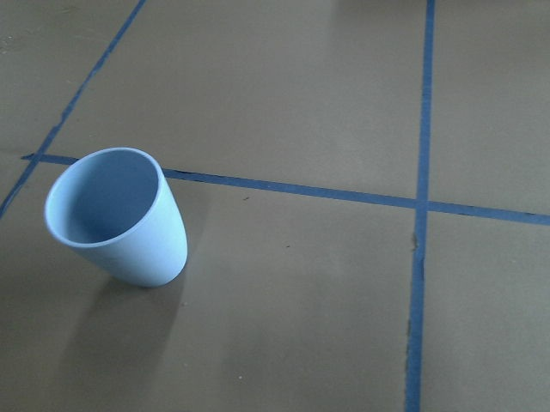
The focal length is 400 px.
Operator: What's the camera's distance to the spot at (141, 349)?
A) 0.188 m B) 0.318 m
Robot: B
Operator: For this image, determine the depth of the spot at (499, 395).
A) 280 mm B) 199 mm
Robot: A
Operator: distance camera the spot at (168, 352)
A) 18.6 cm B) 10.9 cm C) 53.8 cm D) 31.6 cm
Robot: D
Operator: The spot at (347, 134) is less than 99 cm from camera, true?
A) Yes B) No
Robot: A
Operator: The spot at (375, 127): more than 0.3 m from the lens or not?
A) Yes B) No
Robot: A
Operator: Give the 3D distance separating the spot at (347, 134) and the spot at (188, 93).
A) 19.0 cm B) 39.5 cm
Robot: A
